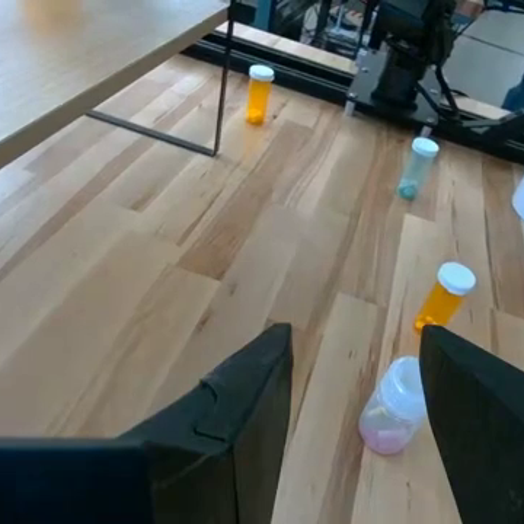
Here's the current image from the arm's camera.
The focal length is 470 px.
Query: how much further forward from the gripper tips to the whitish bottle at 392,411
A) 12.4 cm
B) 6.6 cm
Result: A) 12.4 cm
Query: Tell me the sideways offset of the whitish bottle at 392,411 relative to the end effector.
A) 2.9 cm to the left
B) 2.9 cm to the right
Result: B) 2.9 cm to the right
